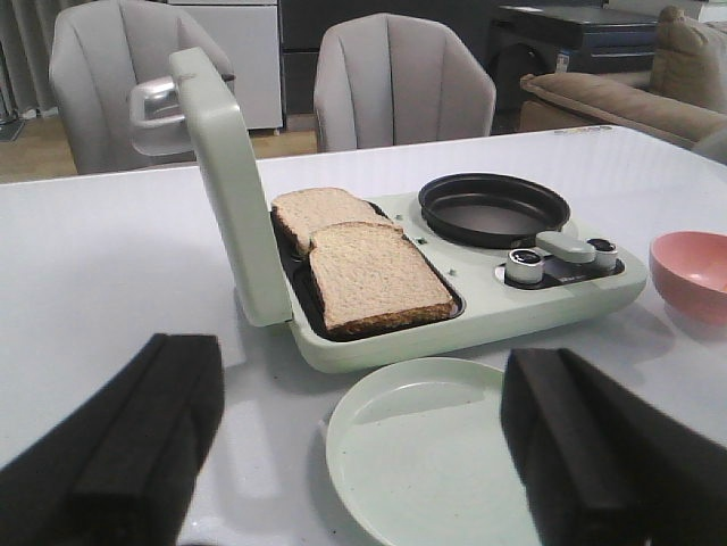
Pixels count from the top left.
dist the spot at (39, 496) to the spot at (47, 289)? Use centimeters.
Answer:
~60.4 centimeters
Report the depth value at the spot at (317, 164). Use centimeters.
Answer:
~92.9 centimeters
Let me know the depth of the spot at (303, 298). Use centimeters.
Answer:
~48.4 centimeters
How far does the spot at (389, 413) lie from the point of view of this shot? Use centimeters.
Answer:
~43.7 centimeters
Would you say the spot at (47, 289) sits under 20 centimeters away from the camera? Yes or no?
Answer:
no
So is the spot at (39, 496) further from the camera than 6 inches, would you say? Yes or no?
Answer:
no
